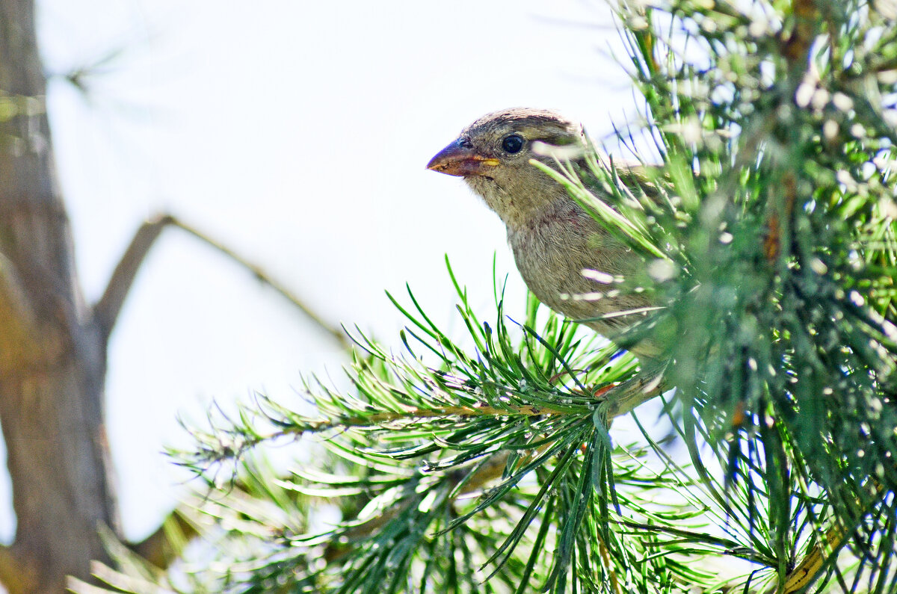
What is the distance between the camera and the spot at pixel (x=18, y=64)? Use millimetres. Reply in plain English.
Answer:
278 millimetres.
From this vantage point, how far off is the bird at (x=551, y=219)? Use millimetres. Reply in plain English.
Answer:
I'd say 239 millimetres.
Is it the spot at pixel (x=580, y=443) or the spot at pixel (x=41, y=134) that's closer to the camera? Reply in plain English.
Answer:
The spot at pixel (x=580, y=443) is nearer.
So how far is the bird at (x=551, y=219) from the spot at pixel (x=41, y=134)? Use millimetres. Reply in plain English.
Answer:
They're about 127 millimetres apart.
How far from the camera would you say the spot at pixel (x=3, y=383) is? Use millimetres. Reply in plain English.
Answer:
The camera is 273 millimetres from the spot at pixel (x=3, y=383).
Find the distance between the spot at pixel (x=18, y=64) and the spot at pixel (x=580, y=443). Use millimetres. Reply in plain English.
Answer:
175 millimetres or so.
